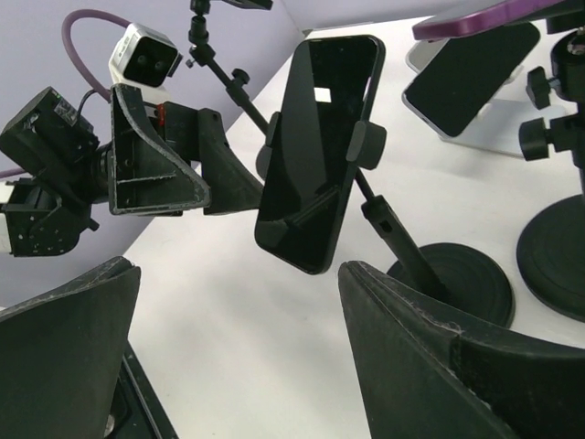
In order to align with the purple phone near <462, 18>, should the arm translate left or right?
right
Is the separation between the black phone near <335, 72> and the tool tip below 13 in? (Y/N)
Y
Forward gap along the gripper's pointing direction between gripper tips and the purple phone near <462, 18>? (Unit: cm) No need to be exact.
8 cm
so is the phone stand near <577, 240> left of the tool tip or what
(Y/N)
N
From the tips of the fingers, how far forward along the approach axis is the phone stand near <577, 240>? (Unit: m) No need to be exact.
0.10 m
